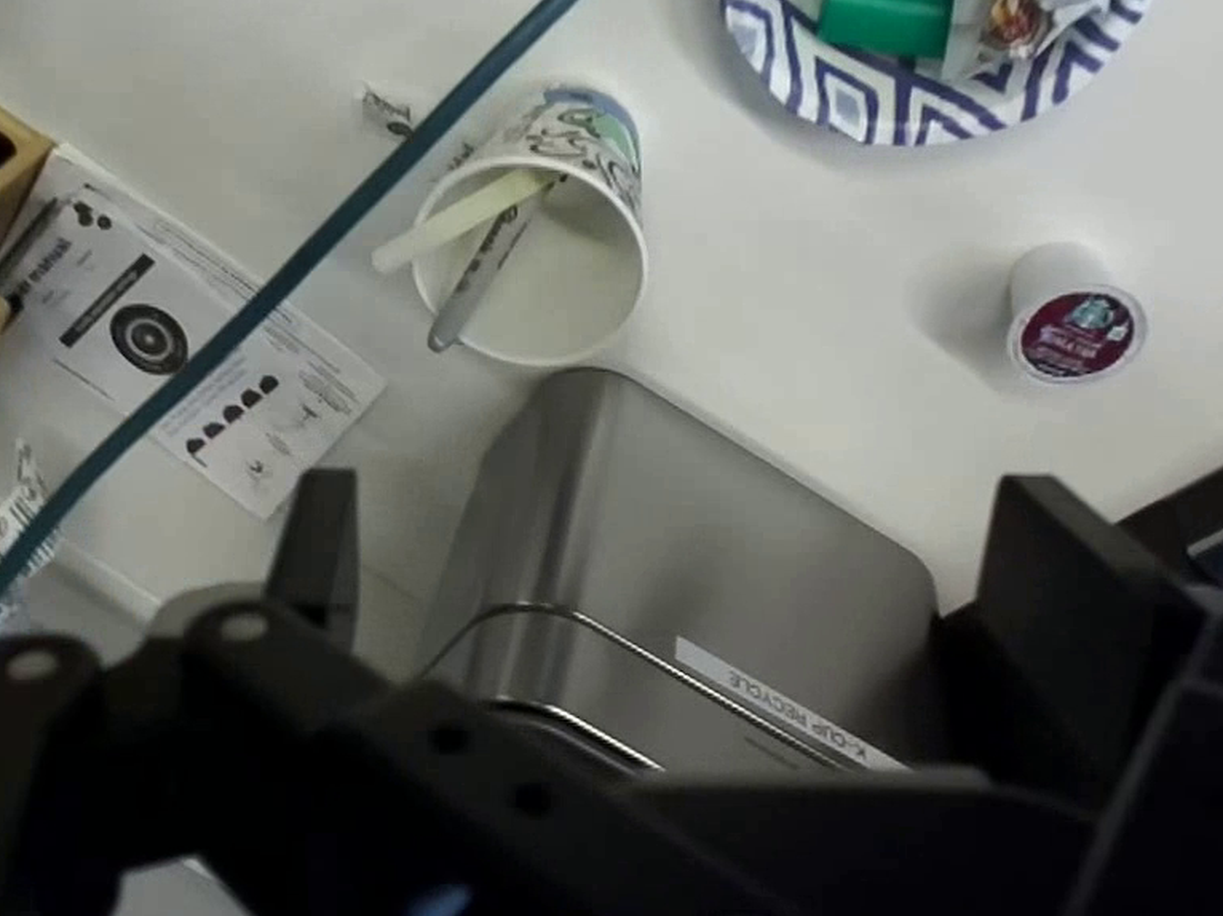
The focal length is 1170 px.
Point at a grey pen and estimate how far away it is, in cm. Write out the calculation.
Location: (498, 244)
Edge pixels: (432, 350), (525, 201)
Apparent span = √((525 - 432)² + (350 - 201)²) = 176 px
Physical span ≈ 6.8 cm
Depth = focal length × physical span / apparent span = 1170 × 6.8 / 176 = 45.2 cm
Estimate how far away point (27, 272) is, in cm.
60.1
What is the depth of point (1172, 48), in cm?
43.7
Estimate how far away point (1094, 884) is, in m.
0.07
